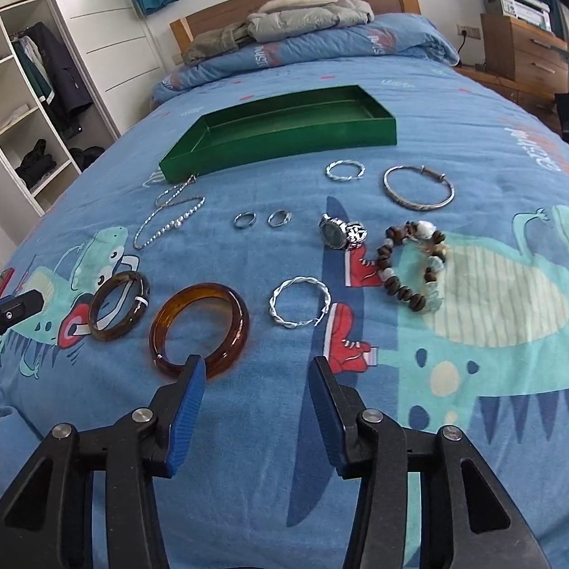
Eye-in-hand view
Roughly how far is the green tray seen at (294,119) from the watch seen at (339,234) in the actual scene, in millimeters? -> around 304 mm
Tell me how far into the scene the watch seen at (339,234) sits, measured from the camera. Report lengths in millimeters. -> around 192 mm
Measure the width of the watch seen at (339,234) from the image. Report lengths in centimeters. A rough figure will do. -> around 2 cm
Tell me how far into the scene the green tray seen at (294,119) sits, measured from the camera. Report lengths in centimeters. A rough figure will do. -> around 39 cm
